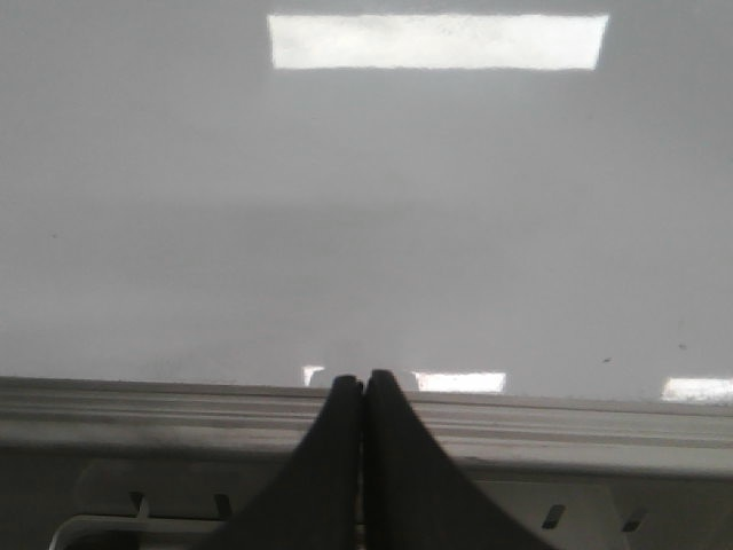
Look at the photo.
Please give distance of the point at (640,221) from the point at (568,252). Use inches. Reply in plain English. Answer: Approximately 1.0 in.
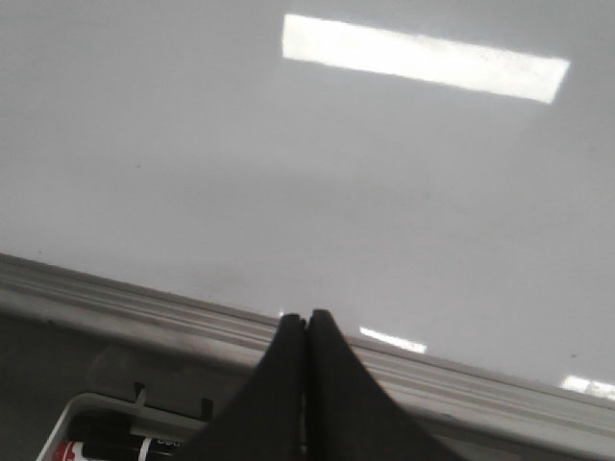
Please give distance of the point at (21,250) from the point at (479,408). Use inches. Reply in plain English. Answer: Approximately 7.0 in.
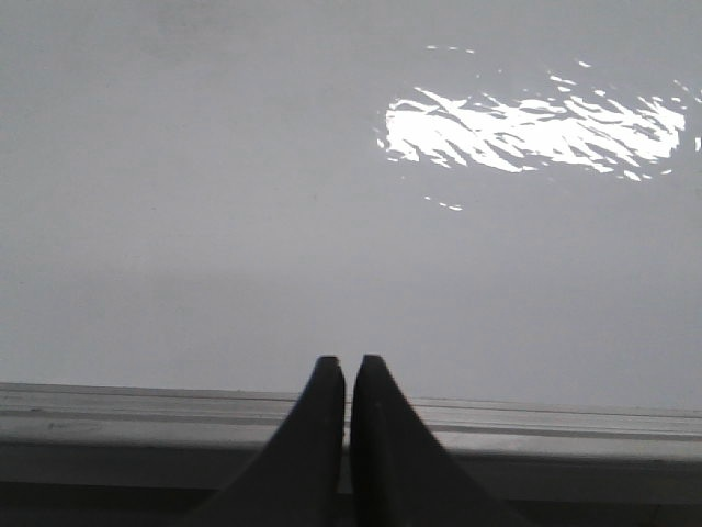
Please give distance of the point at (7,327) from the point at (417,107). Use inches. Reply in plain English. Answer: Approximately 7.2 in.
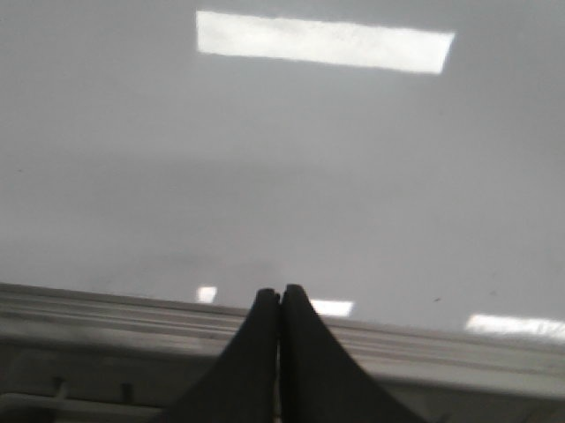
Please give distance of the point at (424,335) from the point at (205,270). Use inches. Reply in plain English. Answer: Approximately 3.6 in.
